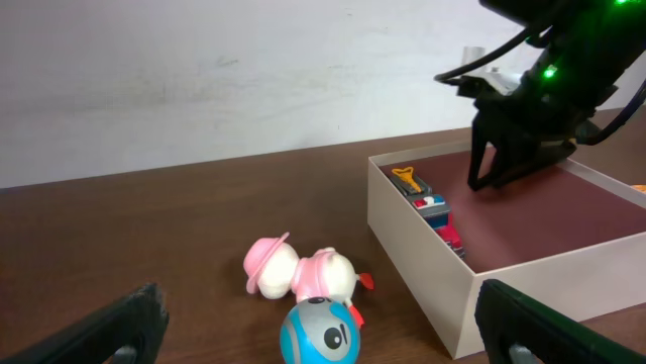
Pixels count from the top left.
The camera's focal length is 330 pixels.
**How far are the pincers' tips from the pink toy seen at (319, 276) in centimetres? Answer in JSON.**
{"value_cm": 19.5}

**Gripper needs to face the blue-and-grey ball toy seen at (319, 330). What's the shift across and up/down in centimetres? Answer in JSON. Positive means right and up.**
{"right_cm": -0.3, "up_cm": -11.3}

**Relative to my fingertips, how far to the side is the box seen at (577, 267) in centimetres? Answer in JSON. Positive means right.**
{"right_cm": 18.1}

**How much approach distance remains between the fingertips and the box in centimetres? Answer in JSON.**
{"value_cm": 11.1}

**What is the depth gap between the gripper fingertips and the blue-and-grey ball toy seen at (319, 330), along the approach direction only in centimetres? Answer in JSON.**
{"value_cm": 8.3}

